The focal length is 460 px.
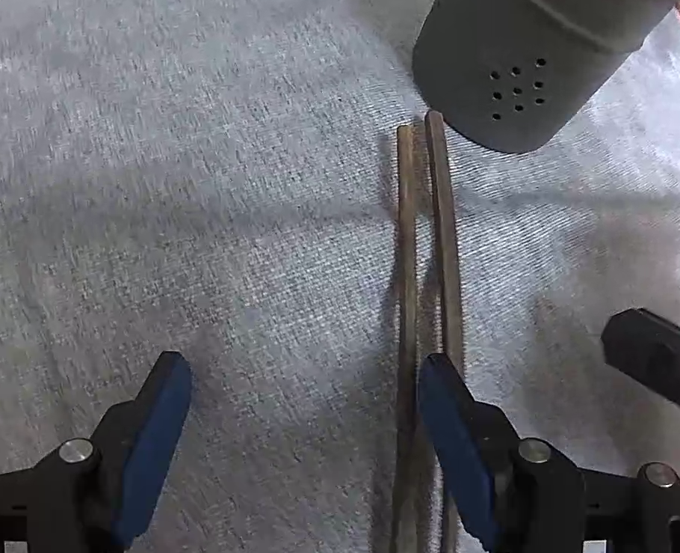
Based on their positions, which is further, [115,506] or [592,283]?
[592,283]

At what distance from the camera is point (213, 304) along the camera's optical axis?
0.368 ft

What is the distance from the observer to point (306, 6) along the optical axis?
0.16m

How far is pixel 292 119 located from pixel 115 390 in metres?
0.10

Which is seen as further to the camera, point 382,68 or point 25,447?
point 382,68

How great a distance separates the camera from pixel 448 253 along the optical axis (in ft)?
0.43

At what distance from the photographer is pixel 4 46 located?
0.395ft

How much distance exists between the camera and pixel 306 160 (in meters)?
0.13

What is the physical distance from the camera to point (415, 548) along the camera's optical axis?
105mm

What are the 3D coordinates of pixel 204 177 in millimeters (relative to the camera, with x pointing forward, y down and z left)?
(123, -28, 38)

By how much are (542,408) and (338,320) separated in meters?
0.07

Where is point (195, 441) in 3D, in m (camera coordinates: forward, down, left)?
(0.101, 0.040, 0.034)

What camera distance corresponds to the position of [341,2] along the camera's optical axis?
6.41 inches

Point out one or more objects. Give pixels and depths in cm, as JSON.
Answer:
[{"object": "dark perforated utensil holder", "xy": [533, 29], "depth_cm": 10.4}, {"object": "grey tablecloth", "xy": [78, 179], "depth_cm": 11.3}]

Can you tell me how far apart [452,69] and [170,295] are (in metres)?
0.11

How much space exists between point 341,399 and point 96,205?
0.08 m

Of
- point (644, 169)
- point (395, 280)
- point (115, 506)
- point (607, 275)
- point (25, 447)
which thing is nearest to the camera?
point (115, 506)

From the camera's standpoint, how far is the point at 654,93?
210mm
